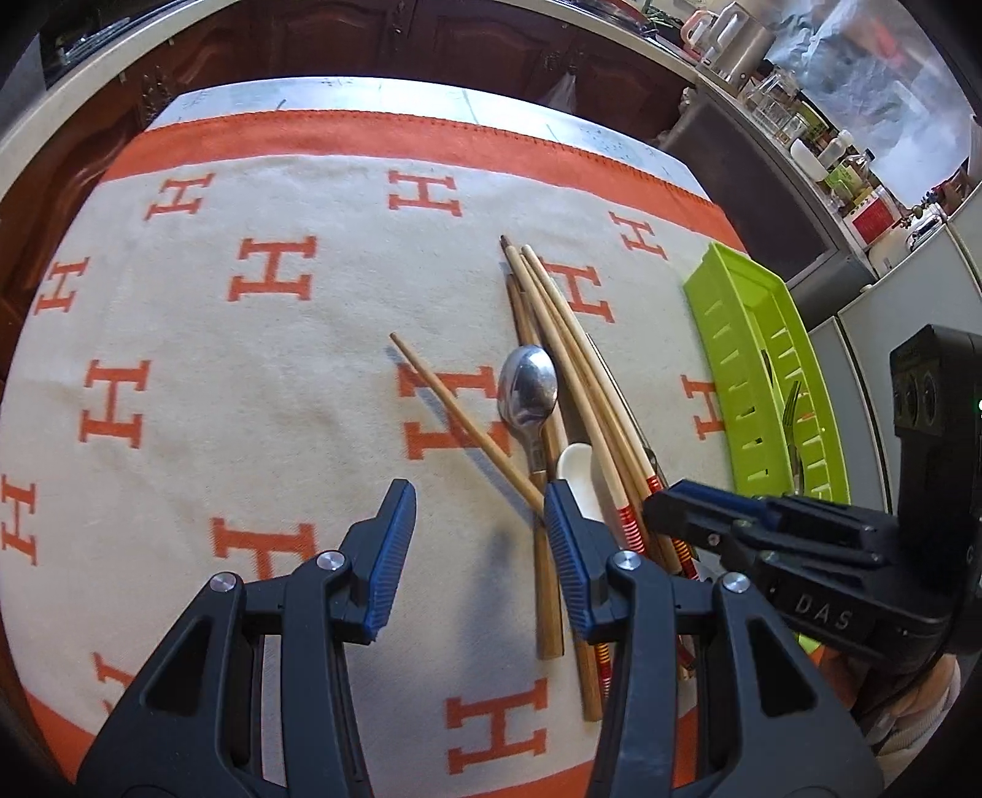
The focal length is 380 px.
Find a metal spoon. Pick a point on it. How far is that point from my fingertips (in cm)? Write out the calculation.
Where the fingertips would meet: at (480, 484), depth: about 13.1 cm
Metal spoon: at (526, 383), depth: about 17.0 cm
Ahead = object depth - fingertip depth = 17.0 - 13.1 = 3.9 cm
Right of the fingertips: about 2.1 cm
Down from the fingertips: about -3.6 cm
Distance = sqrt(ahead^2 + right^2 + down^2) = sqrt(3.9^2 + 2.1^2 + (-3.6)^2) = 5.7 cm
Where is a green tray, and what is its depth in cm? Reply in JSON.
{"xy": [755, 339], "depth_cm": 19.1}
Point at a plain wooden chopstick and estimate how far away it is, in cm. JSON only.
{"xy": [492, 450], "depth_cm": 15.5}
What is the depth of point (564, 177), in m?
0.274
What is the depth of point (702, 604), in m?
0.061
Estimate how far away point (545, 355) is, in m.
0.177
